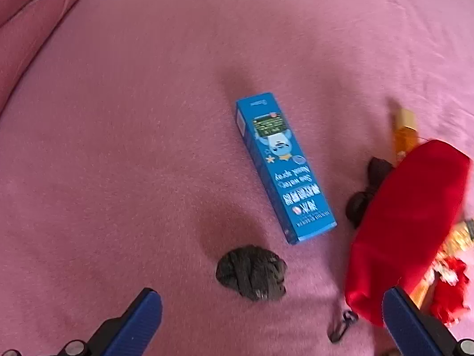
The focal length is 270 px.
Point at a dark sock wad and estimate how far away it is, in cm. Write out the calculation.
Location: (251, 272)
Endpoints: (242, 296), (266, 249)
Size in the image = √((266 - 242)² + (296 - 249)²) = 53 px
True size ≈ 5.2 cm
Depth = focal length × true size / size in the image = 270 × 5.2 / 53 = 26.5 cm
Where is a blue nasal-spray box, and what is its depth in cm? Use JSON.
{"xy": [283, 169], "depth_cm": 28.0}
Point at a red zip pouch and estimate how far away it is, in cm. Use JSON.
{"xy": [399, 227], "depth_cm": 24.6}
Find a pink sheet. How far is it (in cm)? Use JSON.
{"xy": [136, 138], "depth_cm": 29.3}
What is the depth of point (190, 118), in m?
0.312
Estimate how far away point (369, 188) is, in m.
0.334
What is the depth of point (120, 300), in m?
0.248
